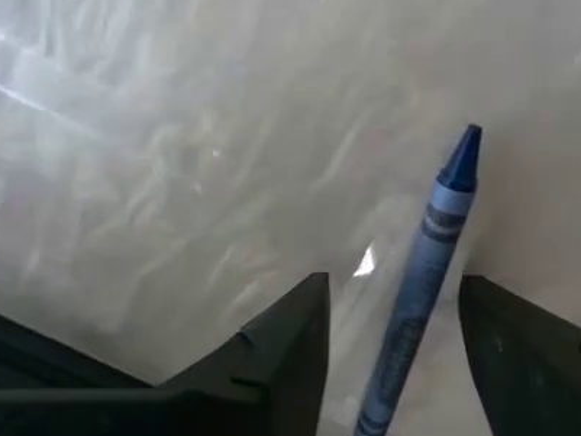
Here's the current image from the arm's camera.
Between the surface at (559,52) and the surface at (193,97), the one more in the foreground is the surface at (559,52).
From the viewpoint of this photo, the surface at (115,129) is 11 cm away.
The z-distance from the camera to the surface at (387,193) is 10 cm.
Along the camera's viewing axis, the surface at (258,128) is 10 cm out.
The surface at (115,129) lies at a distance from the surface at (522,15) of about 9 cm.
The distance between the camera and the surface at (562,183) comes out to 9 cm.
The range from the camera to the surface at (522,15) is 8 cm.
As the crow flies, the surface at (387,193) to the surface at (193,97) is 5 cm.
